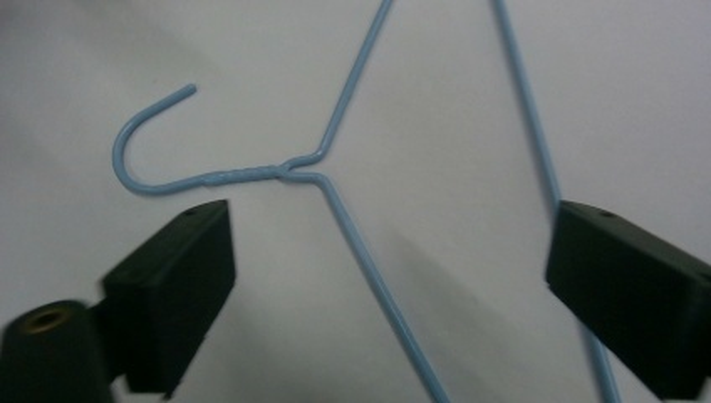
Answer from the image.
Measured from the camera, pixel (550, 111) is 175 mm away.
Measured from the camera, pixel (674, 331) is 61 mm away.
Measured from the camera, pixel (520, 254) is 153 mm away.
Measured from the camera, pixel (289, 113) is 182 mm away.
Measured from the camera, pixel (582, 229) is 80 mm away.
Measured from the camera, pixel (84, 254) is 161 mm away.
